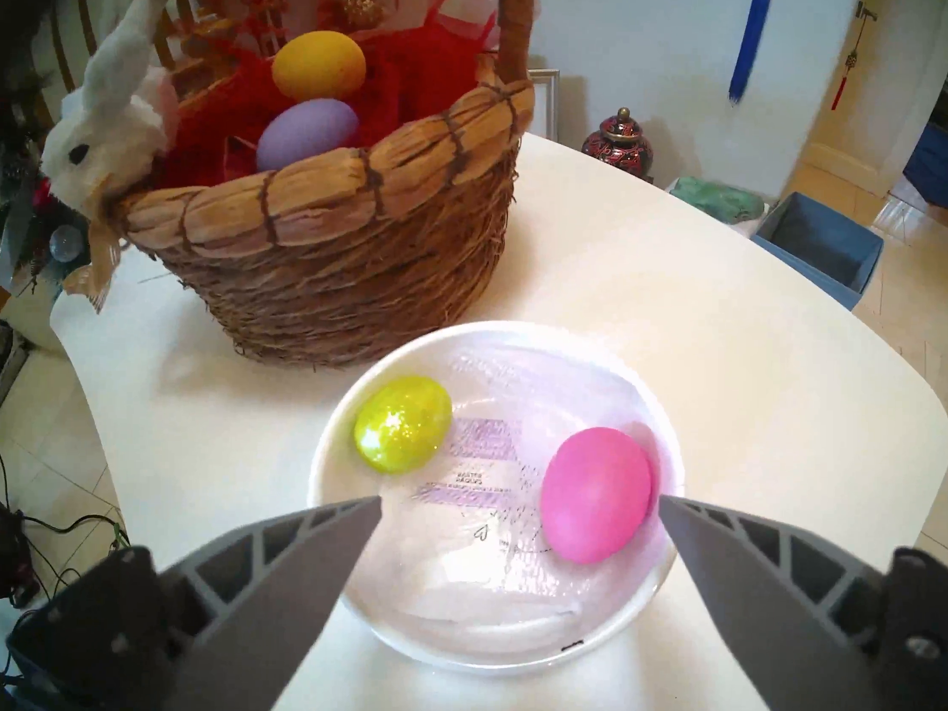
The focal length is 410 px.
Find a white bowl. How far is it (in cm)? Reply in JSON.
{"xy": [515, 655], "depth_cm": 12.0}
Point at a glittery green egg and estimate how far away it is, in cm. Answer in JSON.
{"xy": [404, 422], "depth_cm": 16.0}
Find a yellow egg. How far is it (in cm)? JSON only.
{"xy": [317, 64], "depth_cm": 18.1}
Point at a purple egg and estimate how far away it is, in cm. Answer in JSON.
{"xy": [307, 133], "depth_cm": 16.8}
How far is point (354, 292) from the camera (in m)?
0.19
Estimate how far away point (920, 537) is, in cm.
18.2
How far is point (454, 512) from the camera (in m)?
0.18
